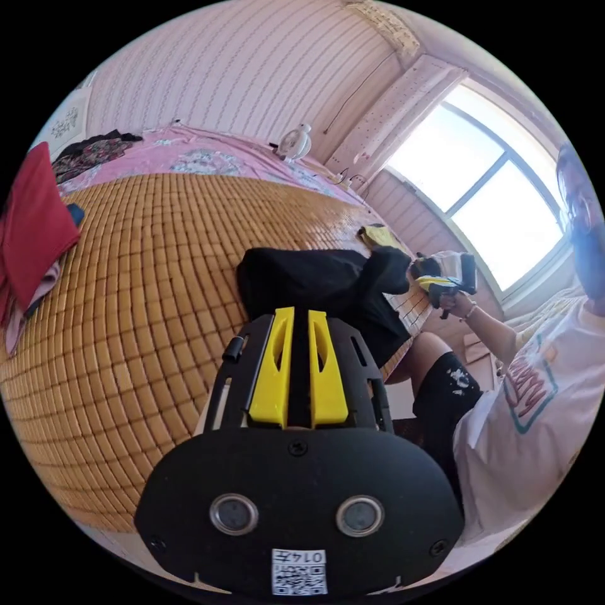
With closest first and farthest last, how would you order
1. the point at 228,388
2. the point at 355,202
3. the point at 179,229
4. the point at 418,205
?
the point at 228,388 → the point at 179,229 → the point at 355,202 → the point at 418,205

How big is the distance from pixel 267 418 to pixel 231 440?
16 mm

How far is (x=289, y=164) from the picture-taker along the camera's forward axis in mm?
1024

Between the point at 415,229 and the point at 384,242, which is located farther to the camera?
the point at 415,229

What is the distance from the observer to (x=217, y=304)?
28.7 cm

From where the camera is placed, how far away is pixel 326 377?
0.07 meters

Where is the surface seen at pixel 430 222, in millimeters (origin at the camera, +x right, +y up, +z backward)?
(1318, 901, -1460)

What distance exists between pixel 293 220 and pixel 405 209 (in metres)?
1.72

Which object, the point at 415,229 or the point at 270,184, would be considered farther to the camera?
the point at 415,229

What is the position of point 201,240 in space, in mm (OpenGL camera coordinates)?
(-230, 151, -342)

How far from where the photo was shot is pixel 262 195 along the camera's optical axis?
0.58 metres

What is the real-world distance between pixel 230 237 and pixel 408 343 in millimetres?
618

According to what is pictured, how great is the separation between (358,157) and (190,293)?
91.51 inches

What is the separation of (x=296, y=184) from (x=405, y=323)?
0.86m

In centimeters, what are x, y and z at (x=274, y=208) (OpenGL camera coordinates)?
(-10.7, 35.1, -56.4)

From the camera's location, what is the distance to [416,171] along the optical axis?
146.9cm

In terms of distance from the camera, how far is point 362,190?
1.72 m

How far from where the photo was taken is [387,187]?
1631 mm

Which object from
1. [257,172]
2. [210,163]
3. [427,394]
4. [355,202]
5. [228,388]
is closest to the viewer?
[228,388]

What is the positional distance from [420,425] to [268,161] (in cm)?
149.6

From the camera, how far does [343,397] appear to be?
0.07 meters

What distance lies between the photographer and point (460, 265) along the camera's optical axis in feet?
2.41

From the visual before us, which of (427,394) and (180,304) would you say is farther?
(427,394)
